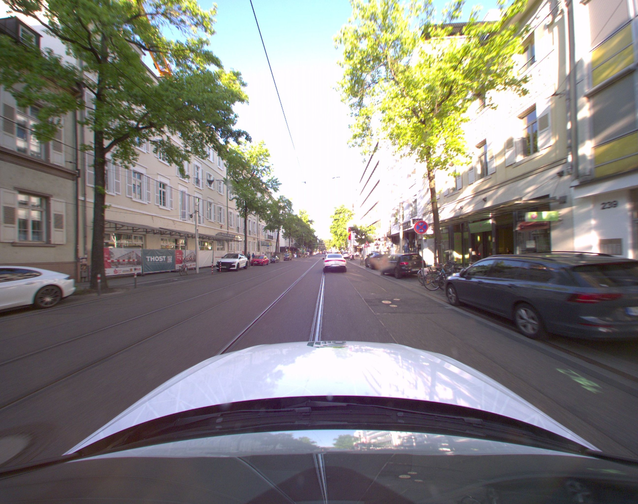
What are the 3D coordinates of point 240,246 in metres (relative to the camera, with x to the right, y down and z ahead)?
(-13.69, -0.65, 39.32)

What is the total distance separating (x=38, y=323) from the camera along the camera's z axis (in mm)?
5848

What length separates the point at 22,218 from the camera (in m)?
11.4

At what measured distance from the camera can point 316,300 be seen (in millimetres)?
7563

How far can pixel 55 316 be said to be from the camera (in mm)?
6523

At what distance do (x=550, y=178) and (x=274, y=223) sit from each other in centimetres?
3982

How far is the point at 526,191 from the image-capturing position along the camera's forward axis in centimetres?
1035

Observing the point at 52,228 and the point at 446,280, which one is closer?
the point at 446,280

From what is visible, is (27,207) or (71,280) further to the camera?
(27,207)

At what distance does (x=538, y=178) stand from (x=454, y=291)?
7086 mm

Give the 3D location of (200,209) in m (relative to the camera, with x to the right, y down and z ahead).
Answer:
(-13.97, -4.62, 27.24)

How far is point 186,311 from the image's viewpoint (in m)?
6.44

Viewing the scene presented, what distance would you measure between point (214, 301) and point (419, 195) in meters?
20.2

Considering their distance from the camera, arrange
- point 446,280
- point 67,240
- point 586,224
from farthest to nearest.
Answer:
point 67,240
point 586,224
point 446,280

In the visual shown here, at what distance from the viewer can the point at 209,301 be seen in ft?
25.8

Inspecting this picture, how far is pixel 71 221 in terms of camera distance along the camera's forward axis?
13.3 m

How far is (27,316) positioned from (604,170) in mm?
17704

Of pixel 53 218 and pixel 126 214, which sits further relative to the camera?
pixel 126 214

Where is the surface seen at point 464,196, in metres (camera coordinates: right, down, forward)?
(8.88, -3.40, 15.08)

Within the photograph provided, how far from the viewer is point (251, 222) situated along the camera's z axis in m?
45.3

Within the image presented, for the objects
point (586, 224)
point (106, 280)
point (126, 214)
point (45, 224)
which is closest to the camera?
point (586, 224)

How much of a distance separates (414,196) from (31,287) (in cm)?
2416

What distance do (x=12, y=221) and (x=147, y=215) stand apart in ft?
27.4
